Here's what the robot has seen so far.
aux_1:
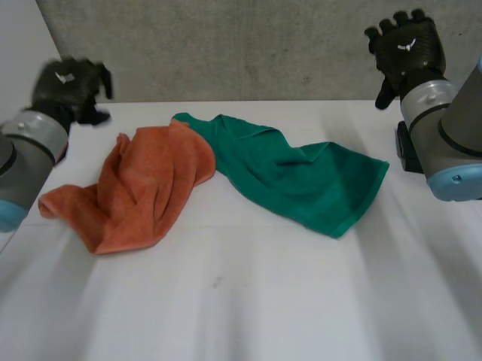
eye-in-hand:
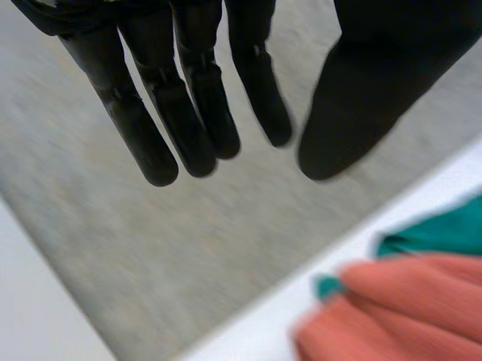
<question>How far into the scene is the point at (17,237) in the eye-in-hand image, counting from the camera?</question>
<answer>51.9 cm</answer>
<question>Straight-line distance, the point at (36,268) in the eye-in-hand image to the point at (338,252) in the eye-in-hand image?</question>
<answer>53.5 cm</answer>
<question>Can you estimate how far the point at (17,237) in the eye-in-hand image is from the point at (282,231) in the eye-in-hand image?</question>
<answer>49.4 cm</answer>
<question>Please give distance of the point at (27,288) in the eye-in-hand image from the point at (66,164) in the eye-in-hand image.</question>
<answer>21.7 cm</answer>
